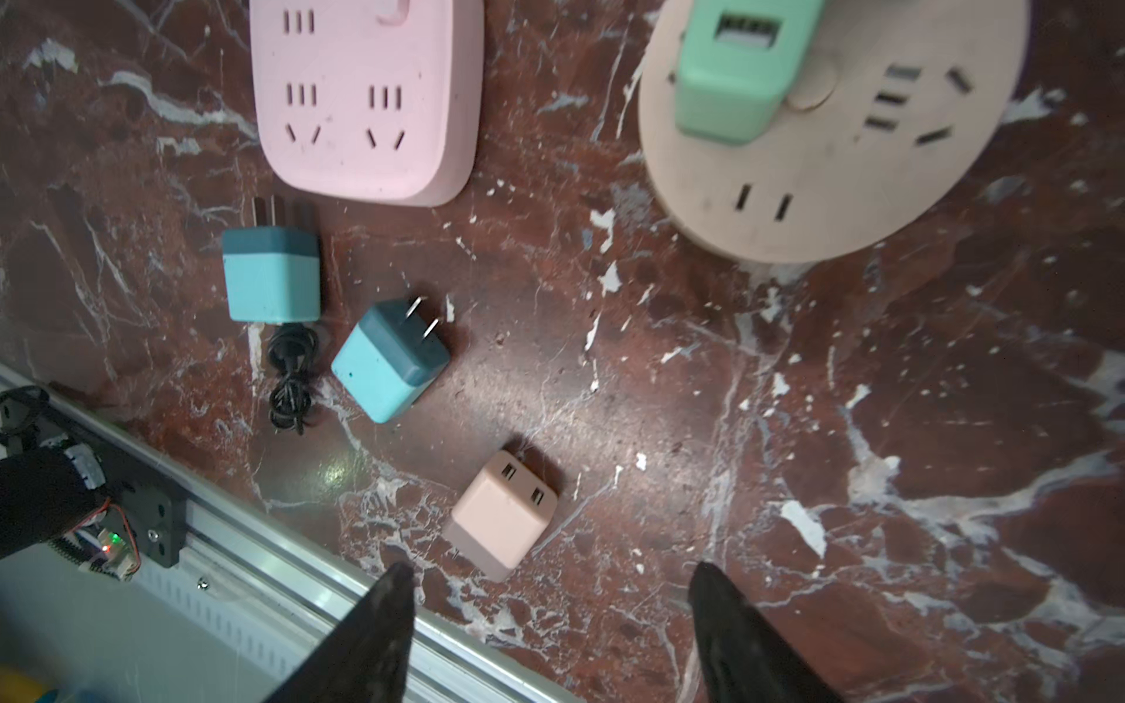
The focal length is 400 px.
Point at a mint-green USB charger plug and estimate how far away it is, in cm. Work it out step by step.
Location: (747, 40)
Edges: (681, 50), (797, 76)
Apparent span = √((797 - 681)² + (76 - 50)²) = 119 px
Actual span ≈ 2.5 cm
Distance = focal length × actual span / apparent span = 400 × 2.5 / 119 = 8.4 cm
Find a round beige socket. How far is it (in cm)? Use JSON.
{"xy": [885, 123], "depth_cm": 11.6}
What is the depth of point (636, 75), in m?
0.16
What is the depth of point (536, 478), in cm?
20.6
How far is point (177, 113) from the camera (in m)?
0.23
